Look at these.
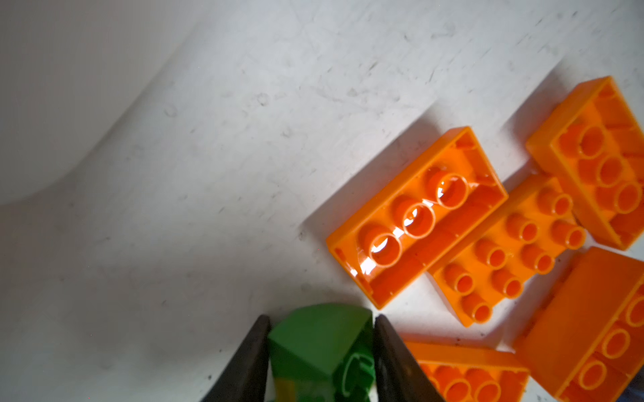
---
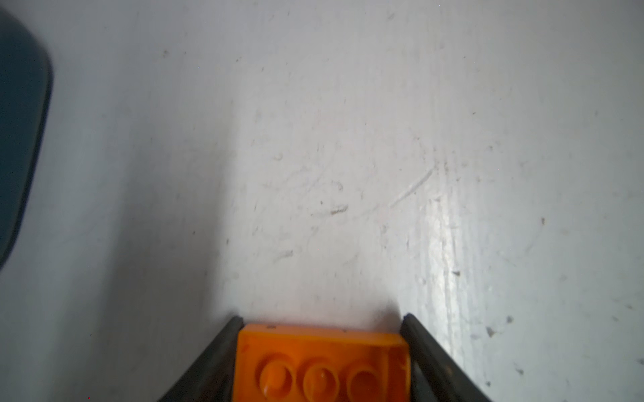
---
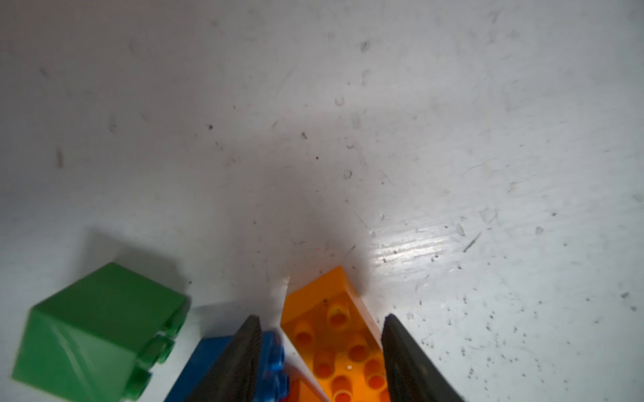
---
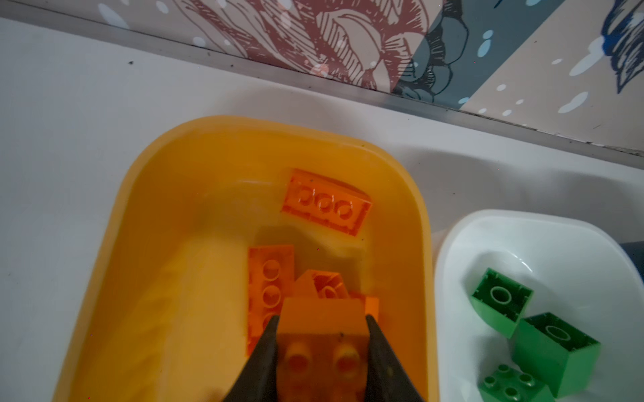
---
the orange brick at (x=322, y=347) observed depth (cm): 7.4
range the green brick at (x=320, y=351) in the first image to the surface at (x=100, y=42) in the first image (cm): 11.5
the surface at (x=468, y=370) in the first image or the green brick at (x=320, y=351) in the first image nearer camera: green brick at (x=320, y=351) in the first image
